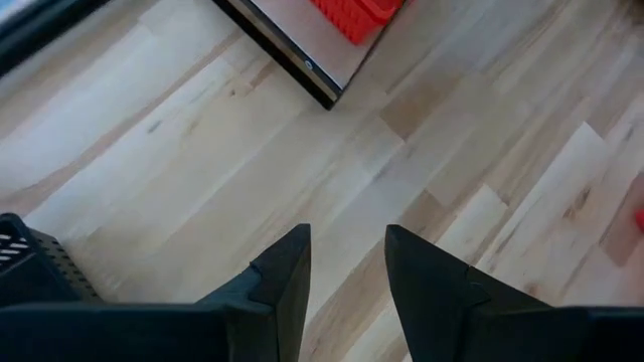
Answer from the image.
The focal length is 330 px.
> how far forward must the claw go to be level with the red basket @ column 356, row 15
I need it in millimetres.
That'd be 173 millimetres.
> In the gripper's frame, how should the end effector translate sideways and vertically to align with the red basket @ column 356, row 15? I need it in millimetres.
You'd move 13 millimetres right and 91 millimetres up.
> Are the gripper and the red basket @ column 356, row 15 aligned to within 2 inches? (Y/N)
N.
